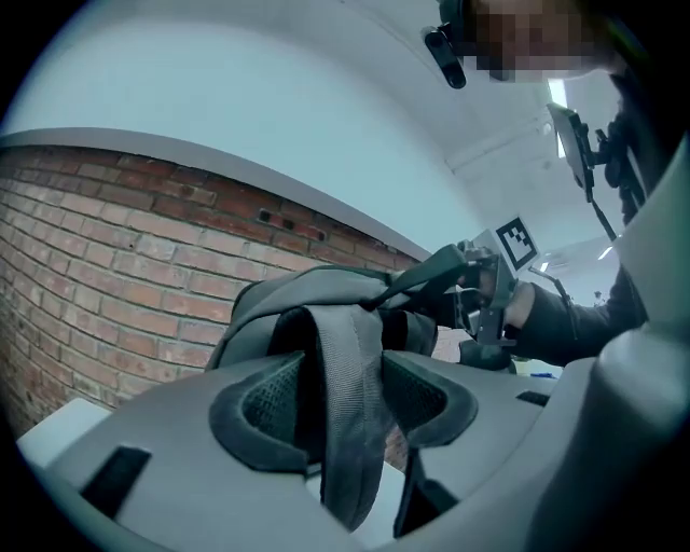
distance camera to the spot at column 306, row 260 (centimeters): 50
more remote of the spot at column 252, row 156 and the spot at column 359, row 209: spot at column 359, row 209
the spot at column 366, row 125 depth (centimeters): 62
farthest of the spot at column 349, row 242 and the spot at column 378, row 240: spot at column 378, row 240
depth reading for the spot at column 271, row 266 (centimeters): 44
